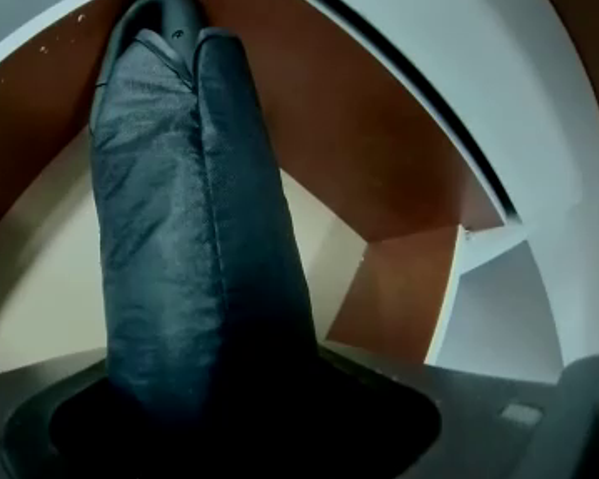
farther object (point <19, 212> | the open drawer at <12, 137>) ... point <19, 212>
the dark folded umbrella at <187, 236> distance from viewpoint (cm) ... 7.5
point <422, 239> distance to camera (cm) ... 21.4
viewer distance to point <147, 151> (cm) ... 7.8
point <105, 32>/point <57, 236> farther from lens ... point <57, 236>
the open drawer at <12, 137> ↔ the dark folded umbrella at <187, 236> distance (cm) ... 13.7
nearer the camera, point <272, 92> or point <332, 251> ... point <272, 92>
